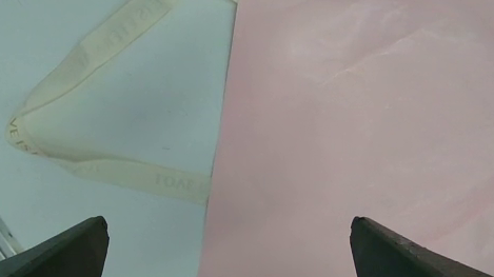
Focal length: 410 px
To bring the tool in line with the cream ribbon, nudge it left.
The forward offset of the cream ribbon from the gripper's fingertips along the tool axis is 216 mm.
